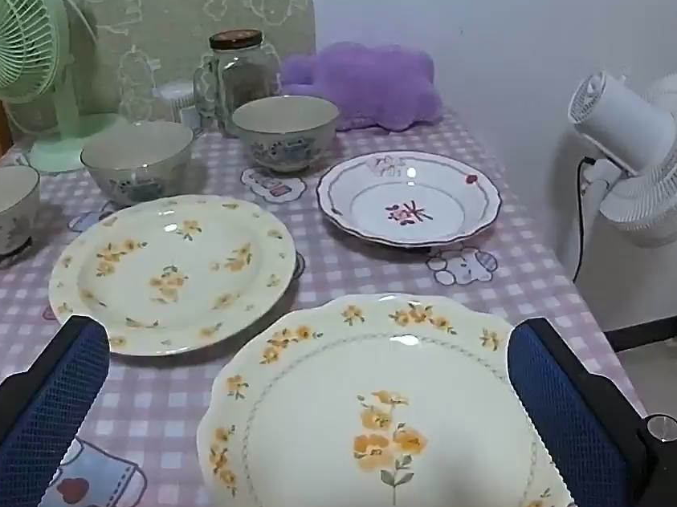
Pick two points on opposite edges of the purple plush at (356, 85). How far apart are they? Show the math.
Actual size ≈ 21.5 cm
Edge pixels: (282, 85), (434, 87)
Size in the image = sqrt((434 - 282)^2 + (87 - 85)^2) = 152 px
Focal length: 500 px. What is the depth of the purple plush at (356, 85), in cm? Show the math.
Distance from the camera = focal length * actual size / size in the image = 500 * 21.5 / 152 = 70.7 cm
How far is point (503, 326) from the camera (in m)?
0.30
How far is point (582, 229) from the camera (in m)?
0.69
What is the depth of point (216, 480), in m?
0.22
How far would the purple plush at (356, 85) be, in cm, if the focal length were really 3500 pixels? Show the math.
Distance from the camera = focal length * actual size / size in the image = 3500 * 21.5 / 152 = 495.1 cm
